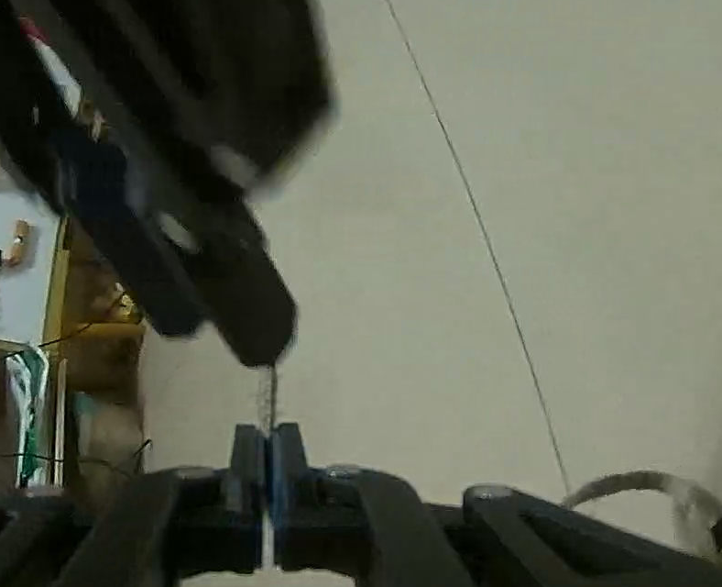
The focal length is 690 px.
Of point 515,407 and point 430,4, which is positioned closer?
point 515,407

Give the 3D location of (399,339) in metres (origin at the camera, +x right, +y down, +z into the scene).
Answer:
(0.032, 0.037, 0.552)

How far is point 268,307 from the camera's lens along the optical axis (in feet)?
0.556

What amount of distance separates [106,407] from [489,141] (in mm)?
1072

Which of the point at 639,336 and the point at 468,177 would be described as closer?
the point at 639,336

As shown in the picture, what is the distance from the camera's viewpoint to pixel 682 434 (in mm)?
311

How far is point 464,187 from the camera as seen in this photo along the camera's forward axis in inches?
19.91

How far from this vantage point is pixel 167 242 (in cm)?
13.8

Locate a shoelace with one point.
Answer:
(267,396)

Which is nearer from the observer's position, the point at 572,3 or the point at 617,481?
the point at 617,481

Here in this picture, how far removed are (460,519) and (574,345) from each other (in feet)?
0.989

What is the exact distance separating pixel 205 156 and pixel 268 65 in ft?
0.072

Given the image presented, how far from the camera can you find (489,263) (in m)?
0.468

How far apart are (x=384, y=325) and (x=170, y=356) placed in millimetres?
712

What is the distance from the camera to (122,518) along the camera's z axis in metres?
0.091

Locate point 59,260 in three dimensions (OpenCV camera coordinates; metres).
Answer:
(-0.628, -0.069, 1.333)

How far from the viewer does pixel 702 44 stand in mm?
324

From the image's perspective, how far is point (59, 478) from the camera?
3.484ft
